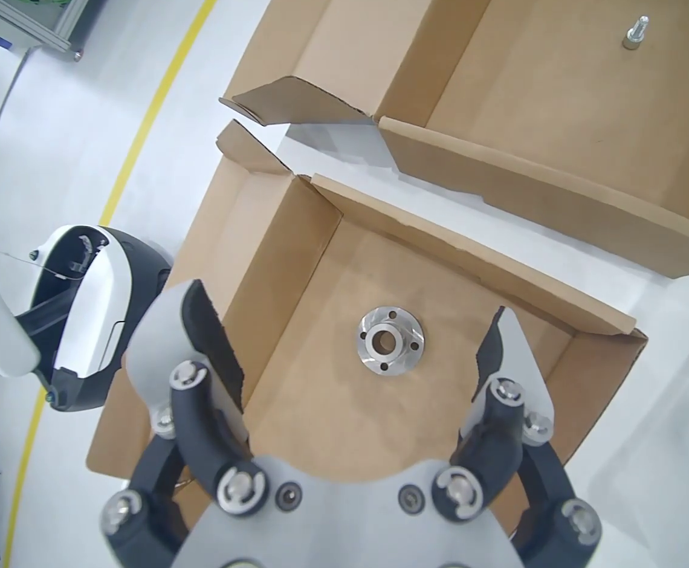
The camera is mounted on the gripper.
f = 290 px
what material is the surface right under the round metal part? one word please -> cardboard
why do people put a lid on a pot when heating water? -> the lid keeps heat in, so the water boils faster.
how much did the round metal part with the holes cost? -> i can't tell its price from a photo.
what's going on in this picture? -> a two-fingered gripper is held over an open cardboard box with a round metal flange in it, and another box with a small bolt-like metal part sits nearby.
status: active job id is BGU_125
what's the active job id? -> it's BGU_125
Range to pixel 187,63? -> Roughly 56.6 inches
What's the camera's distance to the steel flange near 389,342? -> Roughly 9.1 inches
